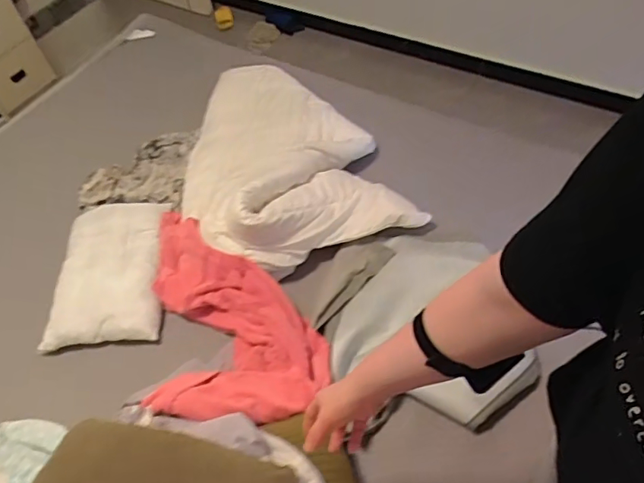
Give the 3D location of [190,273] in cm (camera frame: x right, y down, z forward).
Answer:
(-28.4, 7.0, 109.7)

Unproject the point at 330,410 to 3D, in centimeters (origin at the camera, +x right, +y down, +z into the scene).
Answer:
(1.0, 21.2, 64.6)

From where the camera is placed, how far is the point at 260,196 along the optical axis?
3.698ft

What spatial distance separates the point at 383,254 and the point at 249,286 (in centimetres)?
30.4

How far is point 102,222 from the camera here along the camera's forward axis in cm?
122.6

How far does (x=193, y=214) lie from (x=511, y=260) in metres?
0.91

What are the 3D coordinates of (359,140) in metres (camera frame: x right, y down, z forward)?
(0.094, -0.255, 1.307)

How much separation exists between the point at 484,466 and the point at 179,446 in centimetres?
53.3

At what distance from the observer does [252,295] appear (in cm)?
108.4

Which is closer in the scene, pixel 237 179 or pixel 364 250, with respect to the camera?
pixel 364 250

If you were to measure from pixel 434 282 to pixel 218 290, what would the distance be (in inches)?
17.84

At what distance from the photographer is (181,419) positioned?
89.2 centimetres

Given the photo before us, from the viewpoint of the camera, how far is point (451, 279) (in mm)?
1085

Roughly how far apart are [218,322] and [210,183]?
38.4cm

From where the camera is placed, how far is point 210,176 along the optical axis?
130.6 cm

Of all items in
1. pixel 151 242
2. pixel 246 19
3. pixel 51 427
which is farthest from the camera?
pixel 246 19

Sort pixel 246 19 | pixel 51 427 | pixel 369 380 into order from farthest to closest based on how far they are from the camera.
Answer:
pixel 246 19 → pixel 51 427 → pixel 369 380

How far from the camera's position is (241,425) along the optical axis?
2.639 feet

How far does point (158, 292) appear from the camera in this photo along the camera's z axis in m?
1.14

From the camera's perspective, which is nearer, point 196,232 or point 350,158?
point 196,232

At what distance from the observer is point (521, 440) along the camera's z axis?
0.94 meters

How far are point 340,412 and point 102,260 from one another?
0.78 meters

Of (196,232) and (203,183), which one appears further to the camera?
(203,183)
